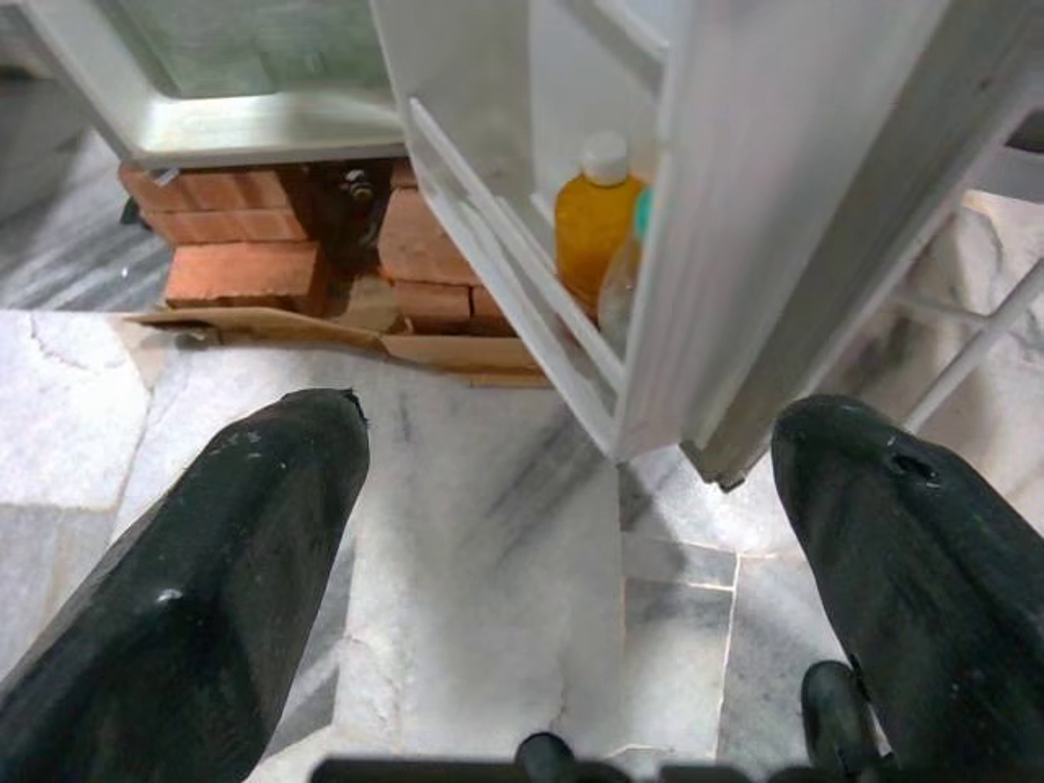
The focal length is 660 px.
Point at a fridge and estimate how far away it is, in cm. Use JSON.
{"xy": [806, 134], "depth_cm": 23.3}
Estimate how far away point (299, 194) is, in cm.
82.4
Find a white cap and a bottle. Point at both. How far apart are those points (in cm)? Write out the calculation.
White cap: pixel (604, 154), depth ≈ 39.1 cm
Bottle: pixel (596, 199), depth ≈ 40.3 cm
Offset in the image plane ≈ 2.4 cm
Depth offset = 40.3 - 39.1 = 1.2 cm
Distance = √(offset in the image plane² + depth offset²) = √(2.4² + 1.2²) = 2.7 cm
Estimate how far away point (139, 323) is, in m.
0.893
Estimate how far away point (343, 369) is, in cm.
84.6
